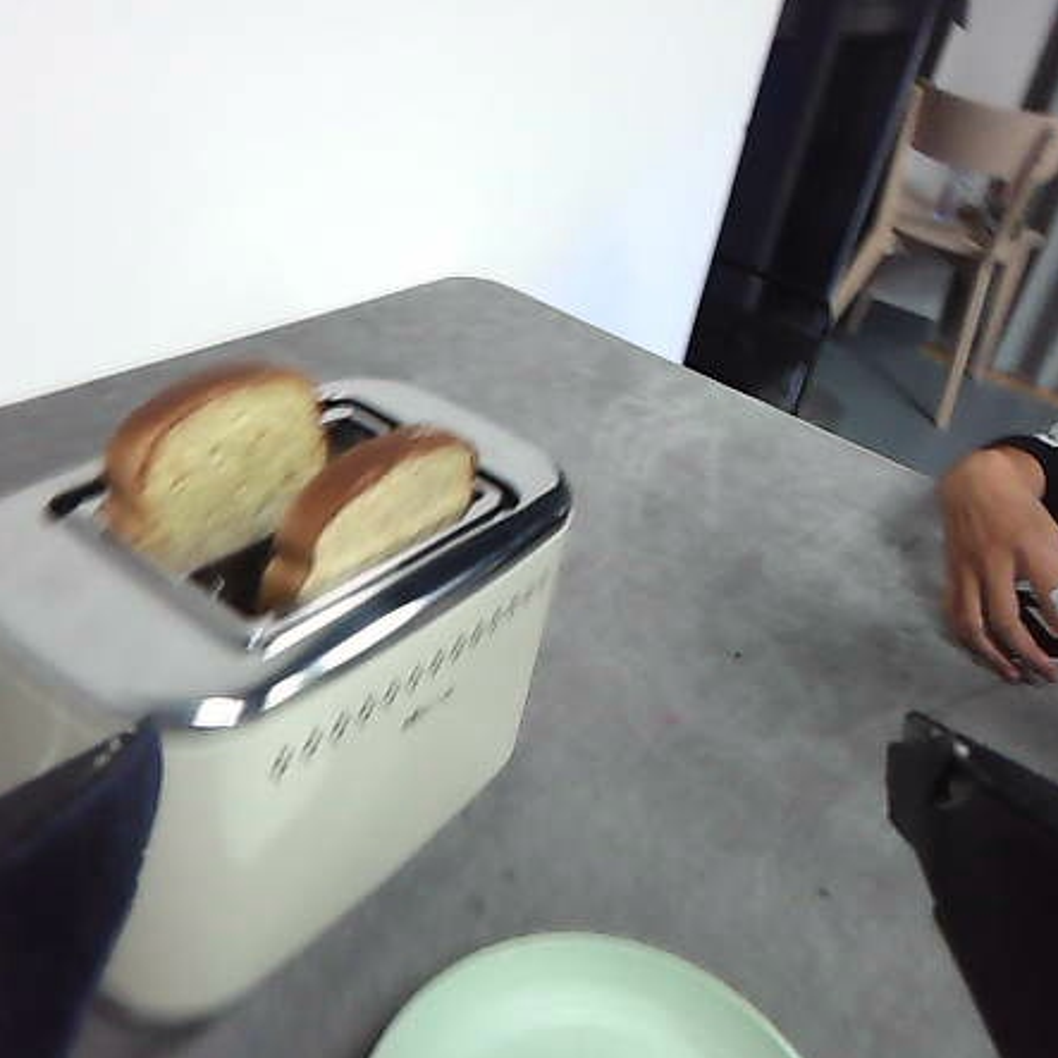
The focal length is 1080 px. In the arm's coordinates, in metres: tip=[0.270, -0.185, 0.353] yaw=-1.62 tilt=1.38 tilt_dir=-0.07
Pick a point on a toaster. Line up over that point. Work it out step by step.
Toaster: pixel (263, 724)
Where the gripper would land: below the image
Gap right in the image ≈ -0.069 m
Gap up in the image ≈ 0.179 m
Image right, in the arm's axes = (cos(yaw), sin(yaw)) = (cos(-1.62), sin(-1.62)) = (-0.049, -0.999)
Image up, in the arm's axes = (-sin(yaw), cos(yaw)) = (0.999, -0.049)
Move = gap right × image right + gap up × image up = -0.069 × (-0.049, -0.999) + 0.179 × (0.999, -0.049) = (0.182, 0.060) m
New position = tip + move = (0.270, -0.185) + (0.182, 0.060) = (0.452, -0.125) m
Distance to move = √(0.182² + 0.060²) = 0.192 m
Lined up before moving (within 0.02 m)? 0.192 ≥ 0.02, so no
